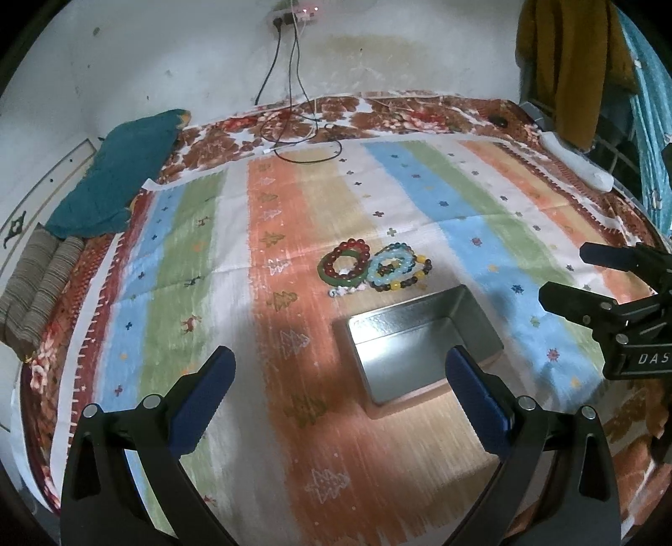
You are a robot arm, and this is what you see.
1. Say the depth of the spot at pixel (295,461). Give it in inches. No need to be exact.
Estimated at 8 in.
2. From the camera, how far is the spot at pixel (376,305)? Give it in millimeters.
Roughly 330 mm.
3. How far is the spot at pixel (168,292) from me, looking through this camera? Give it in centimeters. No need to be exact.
That's 35 cm.
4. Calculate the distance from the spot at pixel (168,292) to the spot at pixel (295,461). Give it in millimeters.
My estimate is 316 mm.
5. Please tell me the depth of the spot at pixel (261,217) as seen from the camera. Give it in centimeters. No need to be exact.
45 cm.
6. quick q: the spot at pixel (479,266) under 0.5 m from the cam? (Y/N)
Y
